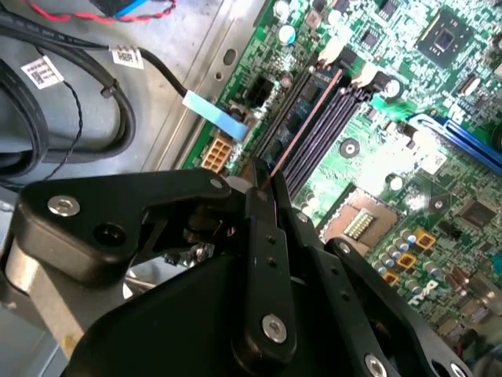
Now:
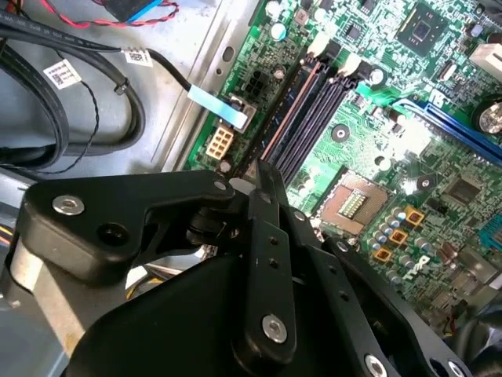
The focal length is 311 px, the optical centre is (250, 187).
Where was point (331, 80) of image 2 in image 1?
[342, 90]
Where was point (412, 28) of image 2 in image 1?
[434, 37]
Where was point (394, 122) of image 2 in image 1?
[409, 139]
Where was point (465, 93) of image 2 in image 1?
[487, 110]
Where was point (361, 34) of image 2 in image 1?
[378, 41]
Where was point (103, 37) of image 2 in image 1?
[90, 32]
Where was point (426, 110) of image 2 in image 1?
[445, 127]
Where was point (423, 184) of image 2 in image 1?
[436, 205]
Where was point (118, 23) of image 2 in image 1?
[104, 18]
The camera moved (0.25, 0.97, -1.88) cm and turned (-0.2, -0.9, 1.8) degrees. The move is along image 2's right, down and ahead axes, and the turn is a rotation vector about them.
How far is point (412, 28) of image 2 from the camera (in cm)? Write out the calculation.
Same point in image 1: (434, 37)
Lens distortion: small
Without the rotation = (434, 37) rotated by (0.2, 0.9, -1.8) degrees = (436, 28)
Parallax in x = 436 - 412 = 24 px
Pixels from centre = 436 - 250 = 186 px
Depth = (focal length · move right - pixels from centre · move ahead) / parallax = (311 · 0.25 - 186 · (-1.88)) / 24 = (77.75 - (-349.68)) / 24 = 427.43 / 24 = 17.8 cm
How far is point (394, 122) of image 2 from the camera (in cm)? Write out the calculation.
Same point in image 1: (409, 139)
Lens distortion: small
Without the rotation = (409, 139) rotated by (0.2, 0.9, -1.8) degrees = (414, 132)
Parallax in x = 414 - 394 = 20 px
Pixels from centre = 414 - 250 = 164 px
Depth = (focal length · move right - pixels from centre · move ahead) / parallax = (311 · 0.25 - 164 · (-1.88)) / 20 = (77.75 - (-308.32)) / 20 = 386.07 / 20 = 19.3 cm
